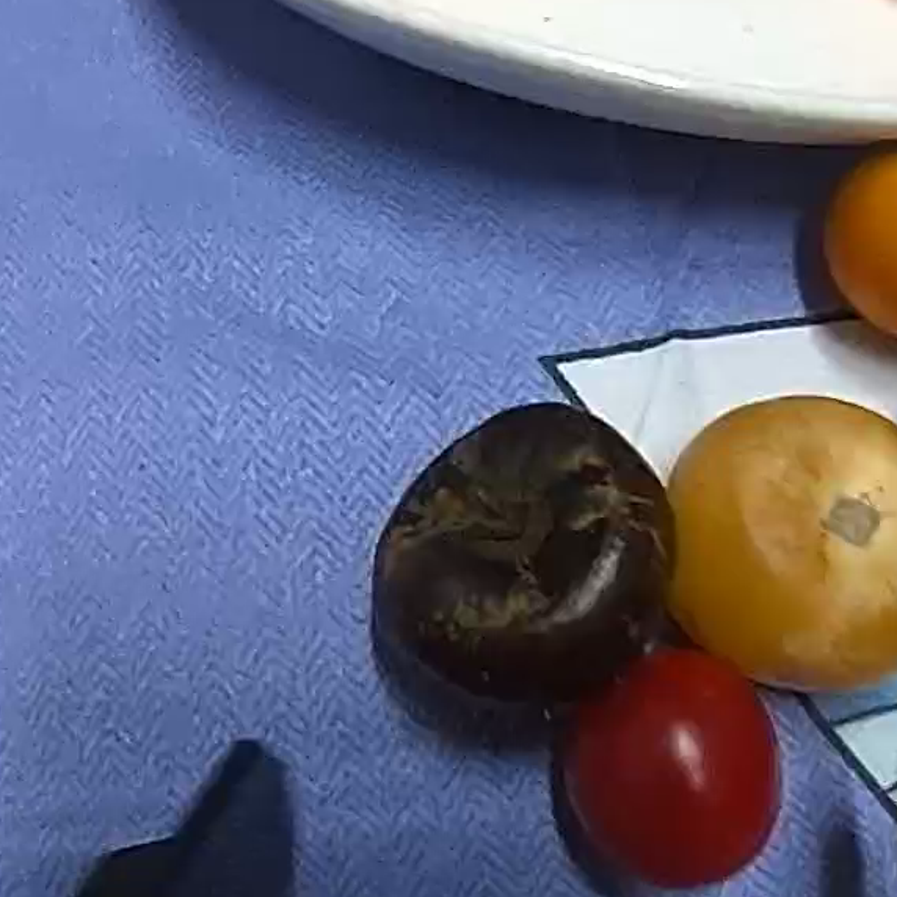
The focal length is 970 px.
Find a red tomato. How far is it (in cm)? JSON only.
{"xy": [678, 747], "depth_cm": 11.3}
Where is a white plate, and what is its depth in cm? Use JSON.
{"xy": [695, 3], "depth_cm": 17.6}
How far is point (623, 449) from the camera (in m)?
0.121
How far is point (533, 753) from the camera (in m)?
0.133
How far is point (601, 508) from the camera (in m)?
0.116
